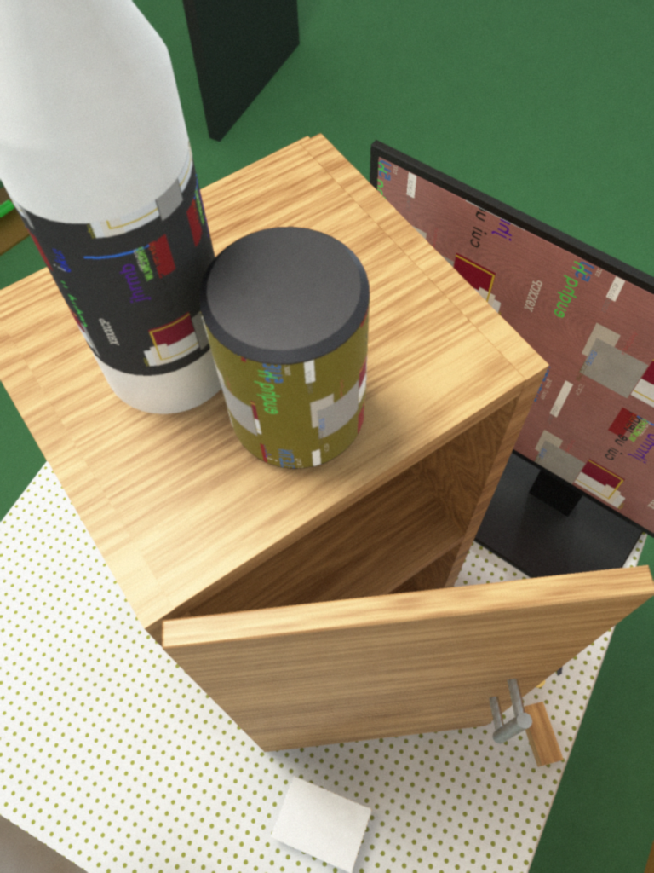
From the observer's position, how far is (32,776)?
82.6cm

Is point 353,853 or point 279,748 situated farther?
point 279,748

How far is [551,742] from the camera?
31.87 inches

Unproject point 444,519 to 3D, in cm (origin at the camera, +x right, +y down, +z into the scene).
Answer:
(10.2, 7.2, 66.4)

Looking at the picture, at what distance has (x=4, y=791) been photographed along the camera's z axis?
820 millimetres

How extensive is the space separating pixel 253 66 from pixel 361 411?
2.028 metres

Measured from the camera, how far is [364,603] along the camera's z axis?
0.376 meters

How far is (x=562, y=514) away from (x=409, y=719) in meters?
0.353

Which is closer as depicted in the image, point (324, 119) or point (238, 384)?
point (238, 384)

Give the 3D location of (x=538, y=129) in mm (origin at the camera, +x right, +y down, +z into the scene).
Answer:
(592, -858, 2146)

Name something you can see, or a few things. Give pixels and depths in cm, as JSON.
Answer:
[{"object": "block", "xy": [542, 736], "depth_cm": 81.3}, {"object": "can", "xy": [289, 343], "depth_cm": 31.5}]

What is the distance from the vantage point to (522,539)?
0.926 metres

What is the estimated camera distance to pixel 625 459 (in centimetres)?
75.8

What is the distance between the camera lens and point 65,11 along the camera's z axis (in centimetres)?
24.0

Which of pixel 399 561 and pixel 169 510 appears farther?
pixel 399 561

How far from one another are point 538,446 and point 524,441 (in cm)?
1.7

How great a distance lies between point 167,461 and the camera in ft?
1.358

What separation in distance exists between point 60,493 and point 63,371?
57.9 cm
